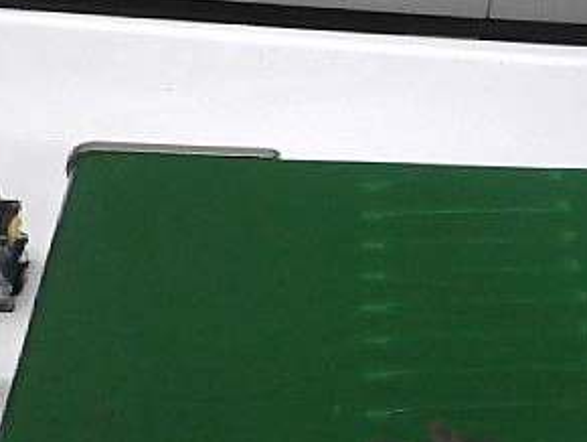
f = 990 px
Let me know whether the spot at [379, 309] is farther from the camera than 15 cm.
yes
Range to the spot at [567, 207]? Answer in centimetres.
37.4 cm
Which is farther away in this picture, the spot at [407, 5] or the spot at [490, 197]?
the spot at [407, 5]
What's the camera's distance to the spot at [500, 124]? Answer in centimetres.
51.6 cm
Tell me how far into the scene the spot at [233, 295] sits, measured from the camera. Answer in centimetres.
34.6 cm
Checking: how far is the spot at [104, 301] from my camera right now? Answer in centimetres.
34.5 cm
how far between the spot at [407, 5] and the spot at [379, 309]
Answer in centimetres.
27.2 cm
